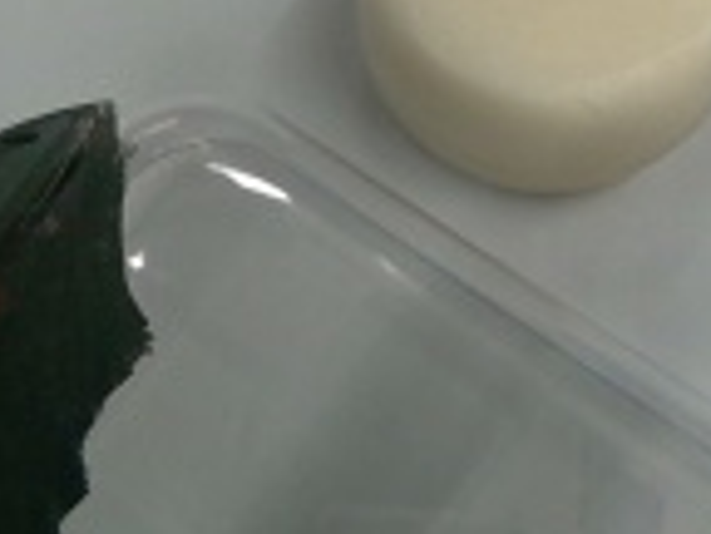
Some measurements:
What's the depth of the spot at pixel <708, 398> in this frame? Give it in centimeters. ~18.0 cm
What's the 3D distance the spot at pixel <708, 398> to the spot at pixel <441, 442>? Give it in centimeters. ~4.5 cm
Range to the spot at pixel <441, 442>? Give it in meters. ~0.180 m
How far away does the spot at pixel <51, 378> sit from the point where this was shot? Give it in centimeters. ~8.2 cm
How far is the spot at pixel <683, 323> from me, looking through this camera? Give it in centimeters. ~18.3 cm
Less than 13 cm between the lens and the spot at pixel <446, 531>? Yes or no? No
